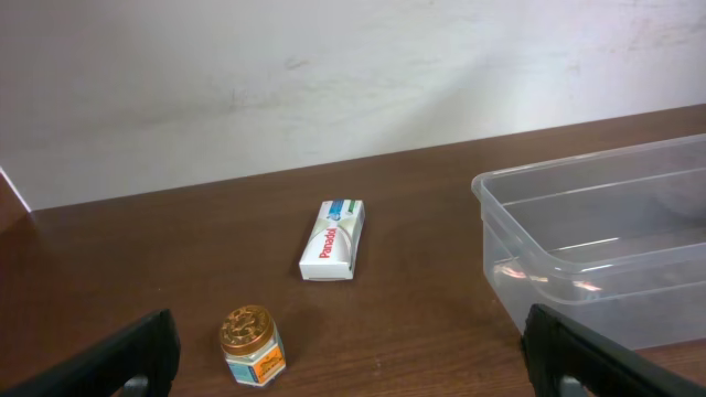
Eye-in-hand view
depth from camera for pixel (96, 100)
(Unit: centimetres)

approx. 54.8cm

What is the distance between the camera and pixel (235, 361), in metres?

approx. 0.253m

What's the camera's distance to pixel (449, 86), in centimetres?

approx. 57.8cm

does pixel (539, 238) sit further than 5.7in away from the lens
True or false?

true

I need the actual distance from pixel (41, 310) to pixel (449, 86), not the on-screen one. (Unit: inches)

approx. 24.0in

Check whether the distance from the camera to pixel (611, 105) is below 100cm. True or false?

true

